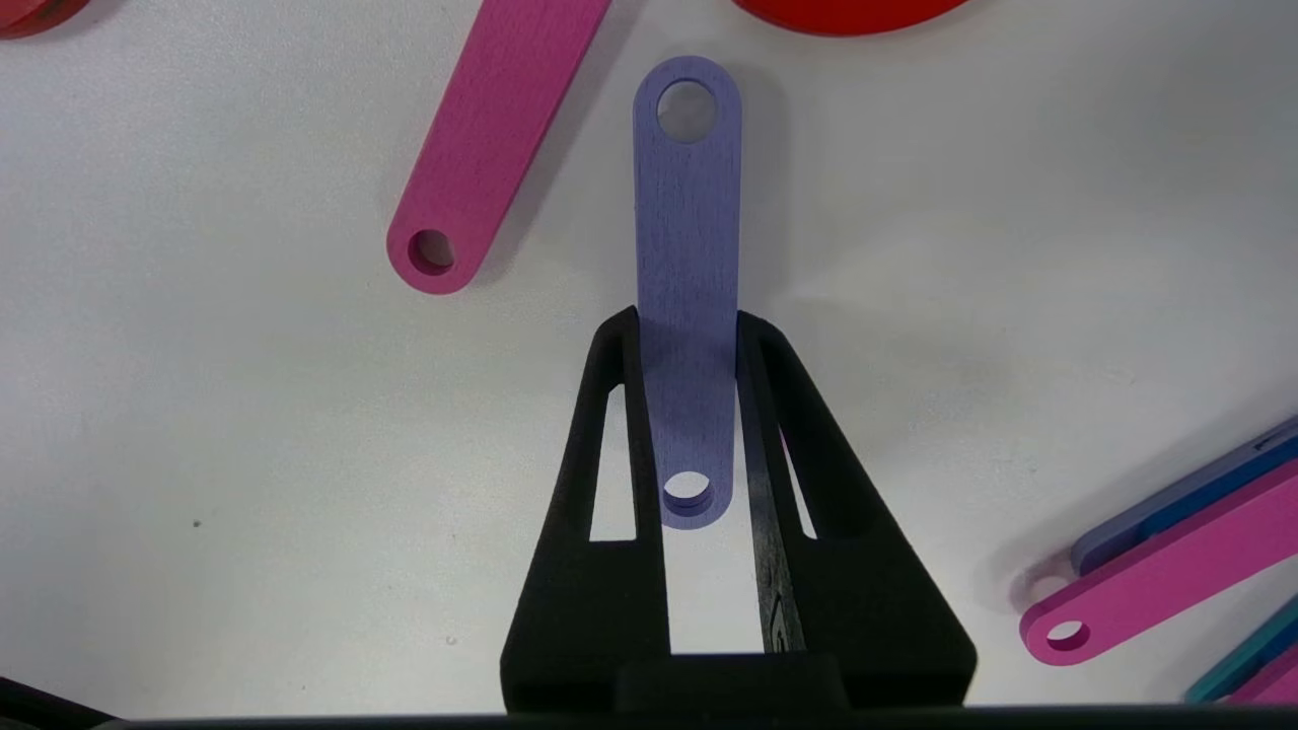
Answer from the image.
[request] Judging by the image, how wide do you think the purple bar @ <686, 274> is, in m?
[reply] 0.017 m
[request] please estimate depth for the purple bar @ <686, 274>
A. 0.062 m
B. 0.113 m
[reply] B
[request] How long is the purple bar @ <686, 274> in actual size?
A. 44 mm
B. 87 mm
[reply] B
